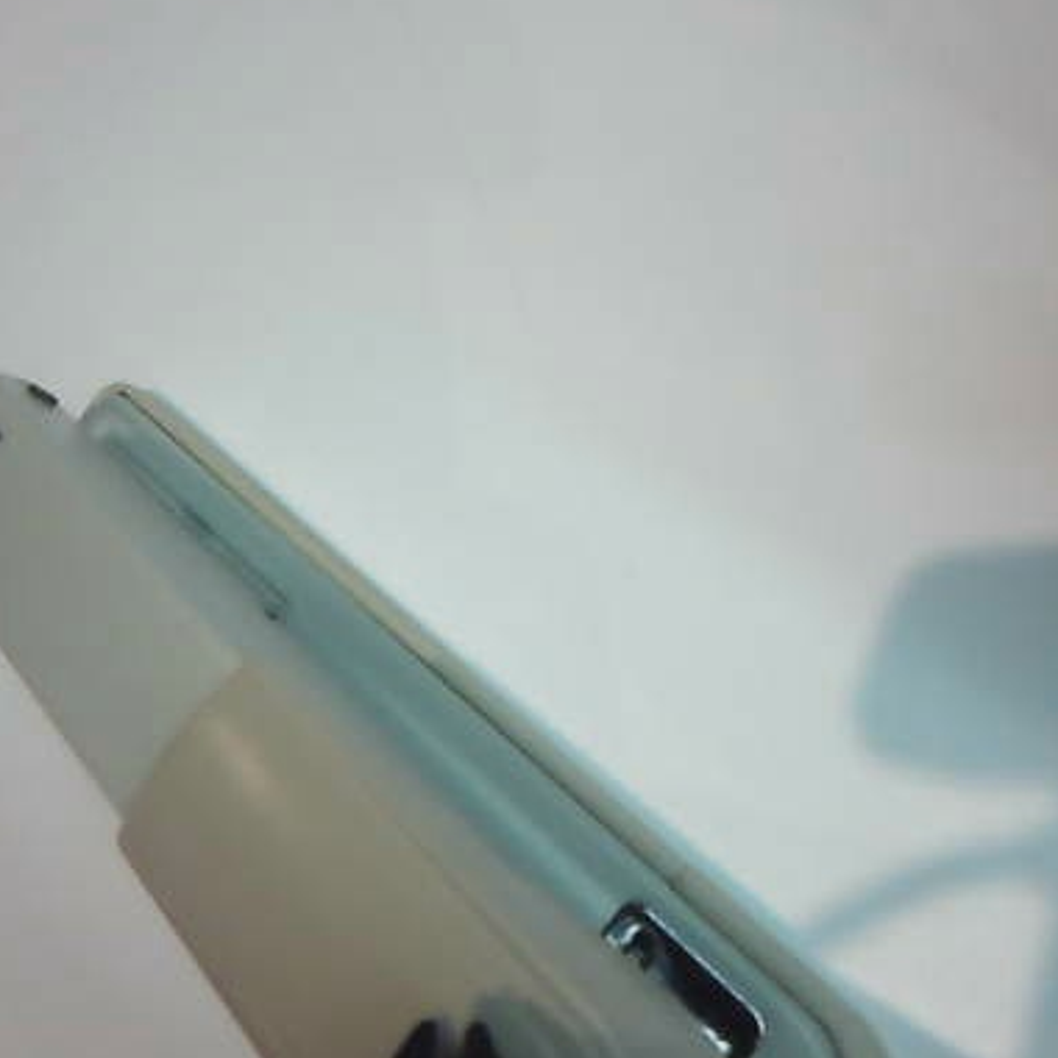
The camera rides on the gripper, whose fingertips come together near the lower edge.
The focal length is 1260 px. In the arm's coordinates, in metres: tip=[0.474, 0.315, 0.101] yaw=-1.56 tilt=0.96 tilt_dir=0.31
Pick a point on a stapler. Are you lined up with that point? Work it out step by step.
Stapler: at (419, 864)
Spot straight below the gripper: (516, 1043)
Offset right in the picture ≈ -0.011 m
Offset up in the picture ≈ 0.015 m
Picture right, in the arm's axes = (cos(yaw), sin(yaw)) = (cos(-1.56), sin(-1.56)) = (0.011, -1.000)
Picture up, in the arm's axes = (-sin(yaw), cos(yaw)) = (1.000, 0.011)
Move = offset right · picture right + offset up · picture up = -0.011 · (0.011, -1.000) + 0.015 · (1.000, 0.011) = (0.015, 0.011) m
New position = tip + move = (0.474, 0.315) + (0.015, 0.011) = (0.489, 0.326) m
Distance to move = √(0.015² + 0.011²) = 0.019 m
Lined up (within 0.02 m)? 0.019 < 0.02, so yes
